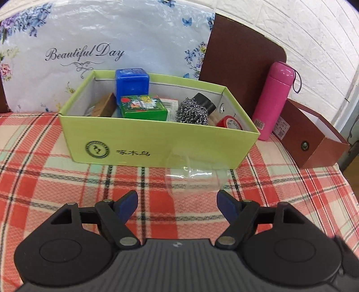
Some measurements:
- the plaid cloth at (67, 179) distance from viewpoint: 19.7 centimetres.
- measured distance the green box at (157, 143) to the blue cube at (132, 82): 11.4 centimetres.
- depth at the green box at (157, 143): 21.3 centimetres.
